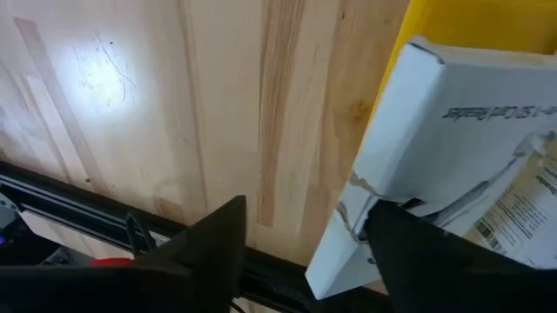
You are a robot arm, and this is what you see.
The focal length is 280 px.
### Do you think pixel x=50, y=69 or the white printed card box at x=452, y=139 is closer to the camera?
the white printed card box at x=452, y=139

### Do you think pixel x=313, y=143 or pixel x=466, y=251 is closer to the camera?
pixel x=466, y=251

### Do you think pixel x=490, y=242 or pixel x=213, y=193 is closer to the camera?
pixel x=490, y=242

